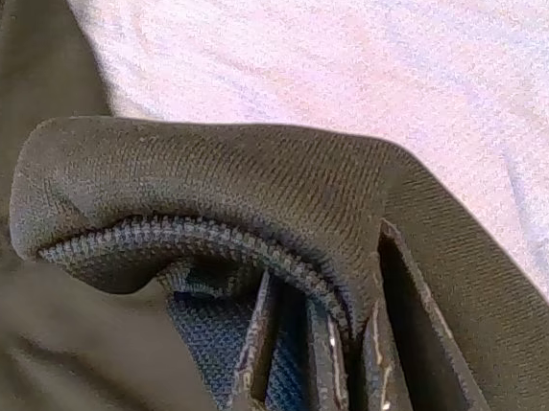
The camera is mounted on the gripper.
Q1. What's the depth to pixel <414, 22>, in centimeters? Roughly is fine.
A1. Around 45 centimeters

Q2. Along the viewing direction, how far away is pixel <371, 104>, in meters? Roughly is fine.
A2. Around 0.44 meters

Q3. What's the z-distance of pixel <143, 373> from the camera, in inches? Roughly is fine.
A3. Around 16 inches

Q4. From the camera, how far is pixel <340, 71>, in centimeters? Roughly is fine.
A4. Around 46 centimeters

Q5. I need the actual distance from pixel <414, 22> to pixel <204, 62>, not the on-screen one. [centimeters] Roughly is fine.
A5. Around 16 centimeters

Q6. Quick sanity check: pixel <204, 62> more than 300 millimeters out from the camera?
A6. Yes

